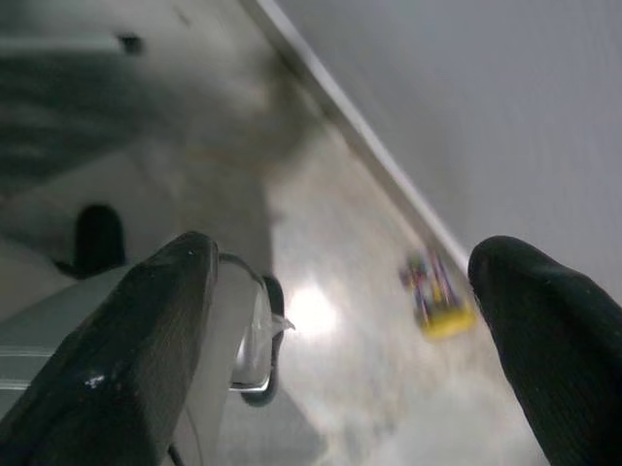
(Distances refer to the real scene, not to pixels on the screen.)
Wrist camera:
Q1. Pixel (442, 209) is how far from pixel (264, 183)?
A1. 30.2 centimeters

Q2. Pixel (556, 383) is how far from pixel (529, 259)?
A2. 2.4 centimeters

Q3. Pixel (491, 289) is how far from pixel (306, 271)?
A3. 58.8 centimeters

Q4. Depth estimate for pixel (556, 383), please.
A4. 6.8 centimeters

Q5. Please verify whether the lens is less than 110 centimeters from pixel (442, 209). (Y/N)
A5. Y

